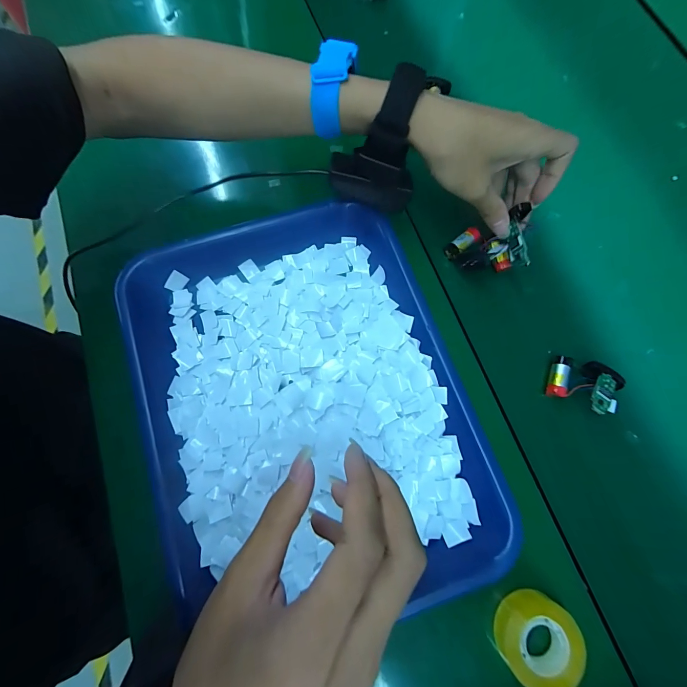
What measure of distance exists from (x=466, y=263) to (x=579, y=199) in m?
0.174

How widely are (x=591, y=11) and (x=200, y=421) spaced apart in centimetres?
63.5

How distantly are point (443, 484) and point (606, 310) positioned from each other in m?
0.233

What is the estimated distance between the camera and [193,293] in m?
0.318

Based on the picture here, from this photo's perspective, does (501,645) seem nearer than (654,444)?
Yes

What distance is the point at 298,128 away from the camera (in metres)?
0.265

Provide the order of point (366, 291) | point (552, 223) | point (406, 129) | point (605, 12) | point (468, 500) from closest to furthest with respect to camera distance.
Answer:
point (406, 129), point (468, 500), point (366, 291), point (552, 223), point (605, 12)

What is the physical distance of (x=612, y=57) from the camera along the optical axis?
39.2cm

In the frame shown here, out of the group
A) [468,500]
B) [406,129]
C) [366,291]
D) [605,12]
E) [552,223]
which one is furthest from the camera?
[605,12]

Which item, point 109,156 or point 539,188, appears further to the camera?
point 109,156

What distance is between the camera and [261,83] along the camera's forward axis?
9.34 inches

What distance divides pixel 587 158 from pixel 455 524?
1.370ft

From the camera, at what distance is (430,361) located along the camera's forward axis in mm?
281

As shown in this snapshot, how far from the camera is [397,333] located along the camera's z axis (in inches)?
11.56

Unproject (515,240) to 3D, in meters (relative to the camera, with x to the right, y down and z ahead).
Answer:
(0.152, -0.091, 0.293)

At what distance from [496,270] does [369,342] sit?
152mm

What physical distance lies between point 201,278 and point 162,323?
0.059 meters

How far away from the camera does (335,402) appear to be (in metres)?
0.269

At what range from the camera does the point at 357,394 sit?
0.271 metres

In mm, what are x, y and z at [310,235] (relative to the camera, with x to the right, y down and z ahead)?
(-32, -106, 323)

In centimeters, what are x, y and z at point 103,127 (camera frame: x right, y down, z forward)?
(-18.5, -16.6, 25.5)

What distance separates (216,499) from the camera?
0.254 metres

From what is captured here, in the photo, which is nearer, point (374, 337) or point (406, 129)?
point (406, 129)
